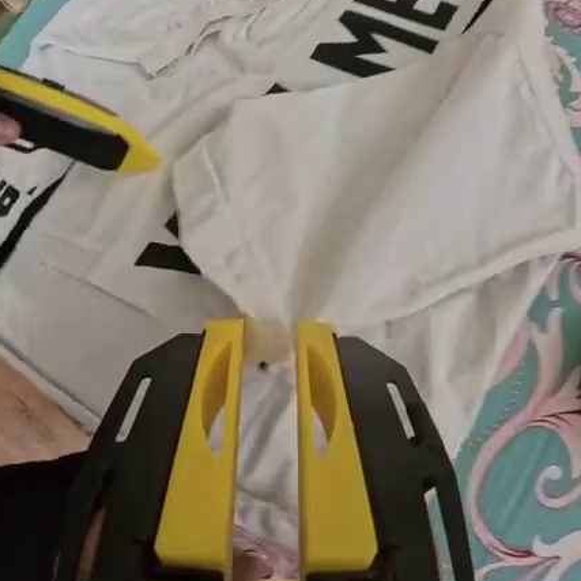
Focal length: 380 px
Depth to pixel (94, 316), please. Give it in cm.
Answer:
~22.5 centimetres
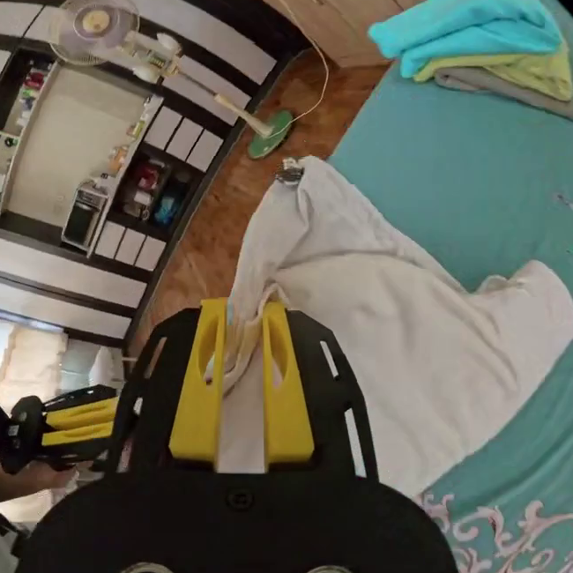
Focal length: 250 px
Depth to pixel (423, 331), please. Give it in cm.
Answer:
~19.2 centimetres
